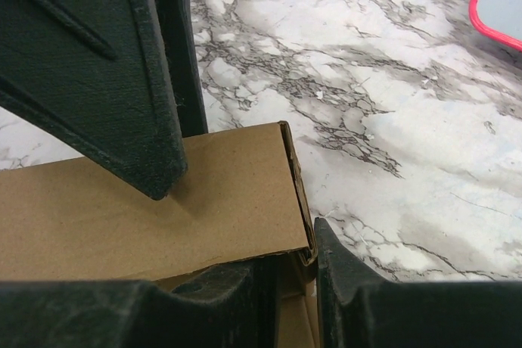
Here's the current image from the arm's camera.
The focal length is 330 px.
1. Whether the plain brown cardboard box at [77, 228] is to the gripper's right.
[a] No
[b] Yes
[a] No
